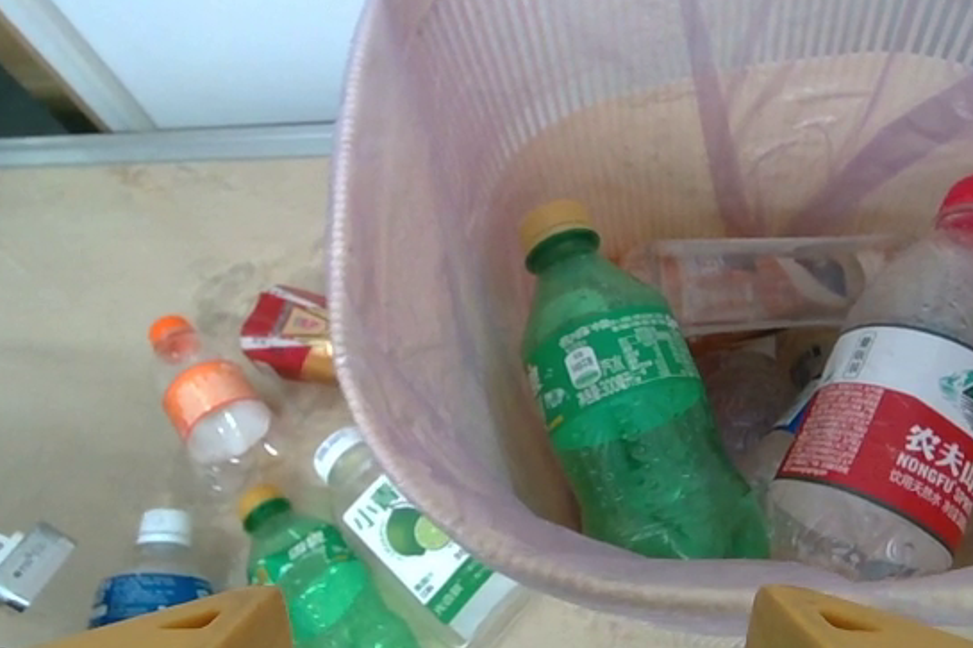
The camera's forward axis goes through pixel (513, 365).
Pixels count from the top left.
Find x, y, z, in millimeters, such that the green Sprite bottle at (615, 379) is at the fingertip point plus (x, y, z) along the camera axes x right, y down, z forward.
[34, -29, 148]

